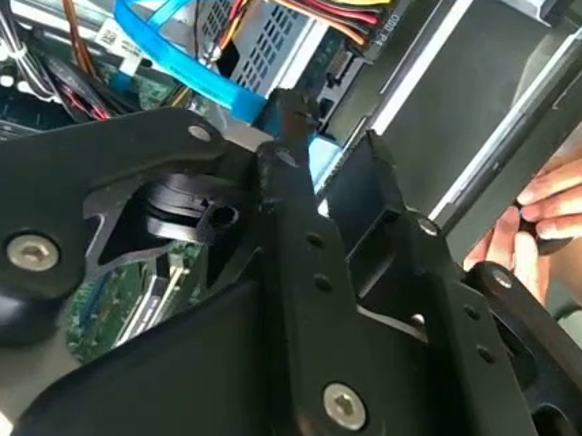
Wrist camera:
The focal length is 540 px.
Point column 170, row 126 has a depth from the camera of 10.4 centimetres.
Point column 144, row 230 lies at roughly 10.4 centimetres from the camera.
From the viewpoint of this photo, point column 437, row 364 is 8.6 centimetres away.
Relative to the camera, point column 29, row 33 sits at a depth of 22.1 centimetres.
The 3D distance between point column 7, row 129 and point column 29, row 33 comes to 8.0 centimetres.
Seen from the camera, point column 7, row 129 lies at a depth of 28.3 centimetres.
